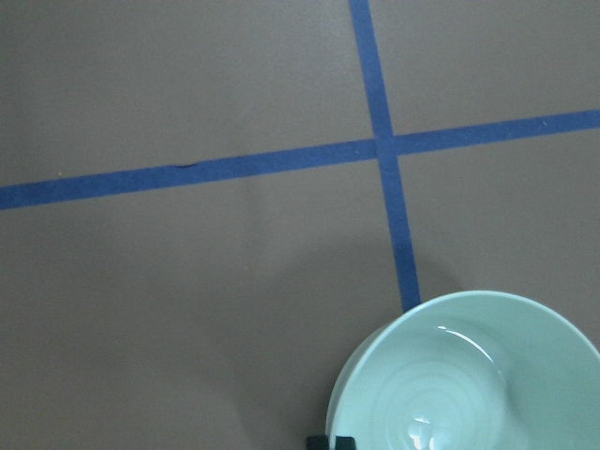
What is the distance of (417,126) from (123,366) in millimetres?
176

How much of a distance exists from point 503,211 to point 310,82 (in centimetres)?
11.5

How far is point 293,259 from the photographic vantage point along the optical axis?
202 mm

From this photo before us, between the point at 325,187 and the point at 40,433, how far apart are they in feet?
0.537

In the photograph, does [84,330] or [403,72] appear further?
[403,72]

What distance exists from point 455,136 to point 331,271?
0.300 ft

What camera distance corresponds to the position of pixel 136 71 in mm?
196

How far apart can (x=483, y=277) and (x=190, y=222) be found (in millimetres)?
144

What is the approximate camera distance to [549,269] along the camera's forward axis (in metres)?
0.220

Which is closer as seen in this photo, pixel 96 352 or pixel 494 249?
pixel 96 352

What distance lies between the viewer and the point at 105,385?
0.622 feet

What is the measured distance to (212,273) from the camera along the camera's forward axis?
0.196 metres

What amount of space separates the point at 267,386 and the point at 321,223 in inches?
3.09

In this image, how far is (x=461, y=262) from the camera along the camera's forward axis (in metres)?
0.214

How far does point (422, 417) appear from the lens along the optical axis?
0.208 m

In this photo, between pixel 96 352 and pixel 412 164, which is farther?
pixel 412 164

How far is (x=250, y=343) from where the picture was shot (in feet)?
0.648

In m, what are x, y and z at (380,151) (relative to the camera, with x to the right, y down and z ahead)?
(0.039, -0.037, 0.211)

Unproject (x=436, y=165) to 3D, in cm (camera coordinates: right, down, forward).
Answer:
(6.7, -3.0, 21.4)

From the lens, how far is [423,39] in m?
0.216

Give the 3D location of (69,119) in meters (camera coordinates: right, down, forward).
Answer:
(-0.101, -0.047, 0.191)
